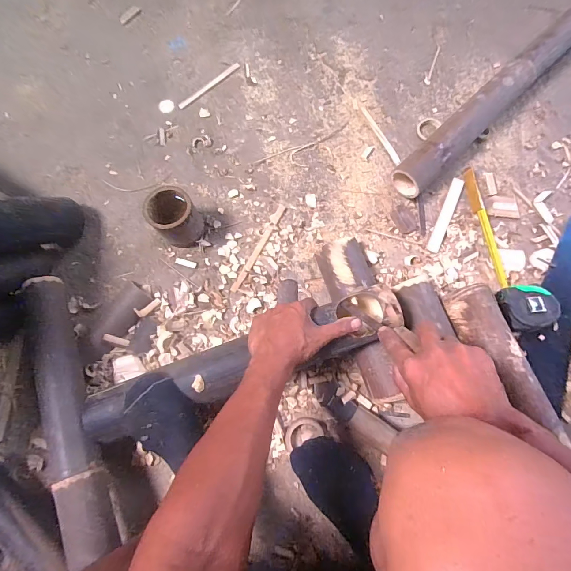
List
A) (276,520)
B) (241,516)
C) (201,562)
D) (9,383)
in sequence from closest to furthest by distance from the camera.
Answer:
1. (201,562)
2. (241,516)
3. (276,520)
4. (9,383)

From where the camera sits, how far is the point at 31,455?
1.832 feet

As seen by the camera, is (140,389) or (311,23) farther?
(311,23)

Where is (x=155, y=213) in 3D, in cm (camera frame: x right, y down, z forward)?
(-22.1, -12.2, 57.6)

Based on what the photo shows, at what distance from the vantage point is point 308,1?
76.4cm

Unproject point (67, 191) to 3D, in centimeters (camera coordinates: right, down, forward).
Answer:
(-43.1, -18.6, 66.8)

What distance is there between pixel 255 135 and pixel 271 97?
3.83 inches

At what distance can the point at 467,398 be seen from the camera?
1.003ft

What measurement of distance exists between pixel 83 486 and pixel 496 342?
2.048 feet

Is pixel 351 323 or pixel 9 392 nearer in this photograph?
pixel 351 323

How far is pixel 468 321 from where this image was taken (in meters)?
0.53

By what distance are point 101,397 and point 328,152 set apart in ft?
1.96

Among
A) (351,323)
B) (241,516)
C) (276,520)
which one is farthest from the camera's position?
(276,520)

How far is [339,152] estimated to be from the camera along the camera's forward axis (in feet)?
2.25

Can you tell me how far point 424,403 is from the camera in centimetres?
32.2

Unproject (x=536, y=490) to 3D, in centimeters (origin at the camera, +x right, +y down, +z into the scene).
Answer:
(11.0, 9.0, 14.9)

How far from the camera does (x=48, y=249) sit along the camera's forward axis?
2.040 feet

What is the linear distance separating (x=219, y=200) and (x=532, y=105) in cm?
68.6

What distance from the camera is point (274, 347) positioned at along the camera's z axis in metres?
0.45

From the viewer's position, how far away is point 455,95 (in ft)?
2.35

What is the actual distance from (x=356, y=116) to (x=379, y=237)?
0.27m

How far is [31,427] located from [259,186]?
58.8cm

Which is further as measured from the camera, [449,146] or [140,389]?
[449,146]
